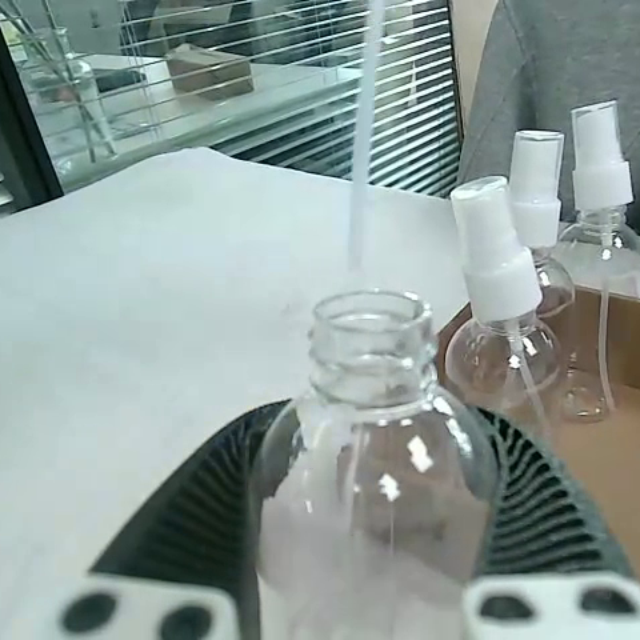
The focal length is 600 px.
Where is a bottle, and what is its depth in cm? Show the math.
Pixel: (372, 479)
Opposite edges: (255, 465), (495, 465)
Apparent span = 495 - 255 = 240 px
Actual span ≈ 4.2 cm
Depth = focal length · actual span / apparent span = 600 · 4.2 / 240 = 10.5 cm
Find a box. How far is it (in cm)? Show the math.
Pixel: (210, 74)
Opposite edges: (204, 97), (214, 51)
Apparent span = √((214 - 204)² + (97 - 51)²) = 47 px
Actual span ≈ 6.9 cm
Depth = focal length · actual span / apparent span = 600 · 6.9 / 47 = 88.1 cm
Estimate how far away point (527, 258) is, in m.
0.183
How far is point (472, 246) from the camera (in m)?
0.180
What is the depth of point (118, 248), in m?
0.522
